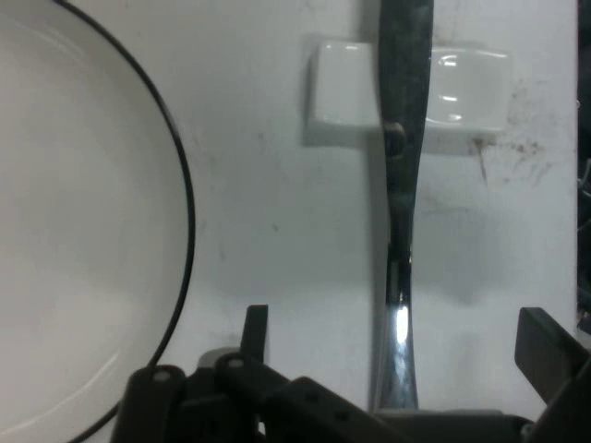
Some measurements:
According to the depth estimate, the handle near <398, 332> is 8.7 inches from the camera.
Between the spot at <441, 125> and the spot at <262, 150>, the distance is 2.7 inches.
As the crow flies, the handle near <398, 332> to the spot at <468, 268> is 1.5 inches.
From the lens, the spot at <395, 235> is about 8.6 inches away.
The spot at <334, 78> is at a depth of 8.2 inches.
